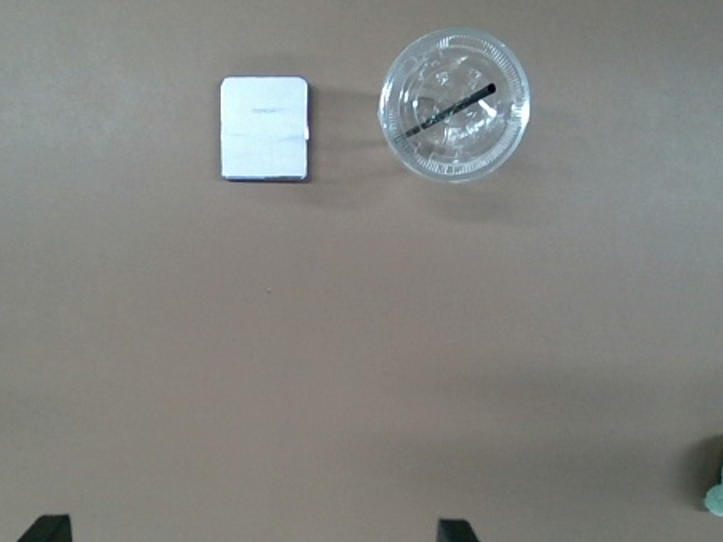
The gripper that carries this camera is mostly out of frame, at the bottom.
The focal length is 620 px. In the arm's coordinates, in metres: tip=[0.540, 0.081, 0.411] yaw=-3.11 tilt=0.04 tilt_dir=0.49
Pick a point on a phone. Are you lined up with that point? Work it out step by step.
Phone: pixel (264, 130)
Where the gripper would land: (303, 312)
Offset right in the picture ≈ -0.032 m
Offset up in the picture ≈ 0.163 m
Picture right, in the arm's axes = (cos(yaw), sin(yaw)) = (cos(-3.11), sin(-3.11)) = (-1.000, -0.032)
Picture up, in the arm's axes = (-sin(yaw), cos(yaw)) = (0.032, -1.000)
Move = offset right × picture right + offset up × picture up = -0.032 × (-1.000, -0.032) + 0.163 × (0.032, -1.000) = (0.037, -0.162) m
Target = tip + move = (0.540, 0.081) + (0.037, -0.162) = (0.577, -0.081) m
Distance to move = √(0.037² + (-0.162)²) = 0.166 m
Lined up (within 0.02 m)? 0.166 ≥ 0.02, so no
